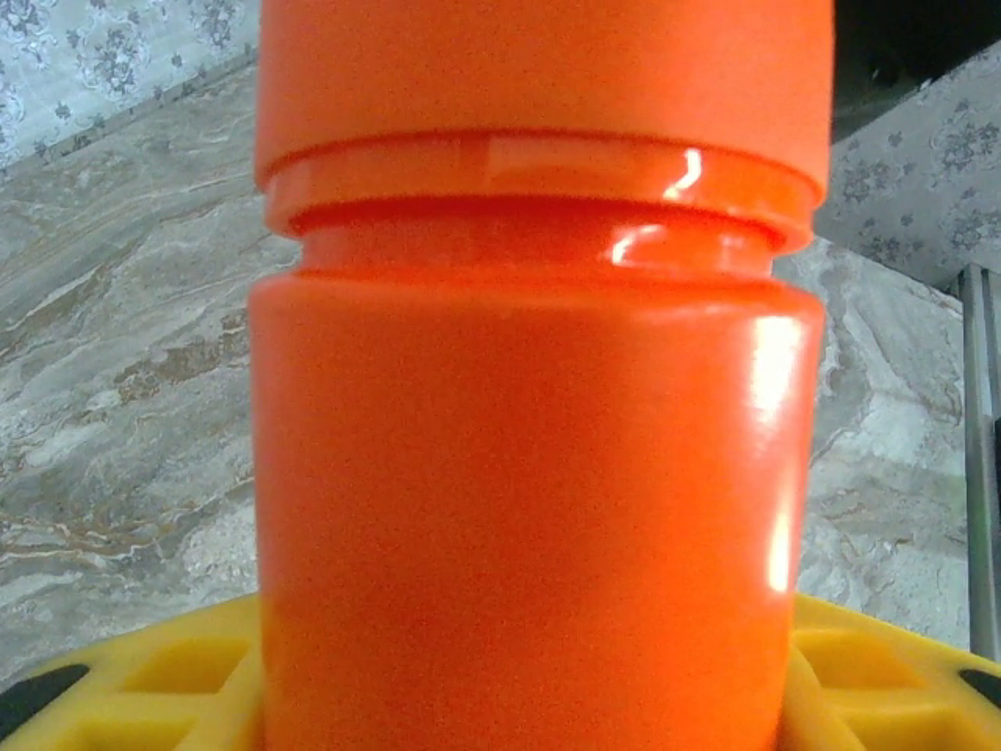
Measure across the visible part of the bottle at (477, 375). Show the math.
True span ≈ 5.3 cm
Opposite edges: (252, 375), (817, 375)
Span in the image = 817 - 252 = 565 px
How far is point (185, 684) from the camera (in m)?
0.07
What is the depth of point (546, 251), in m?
0.05
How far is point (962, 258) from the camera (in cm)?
62.6
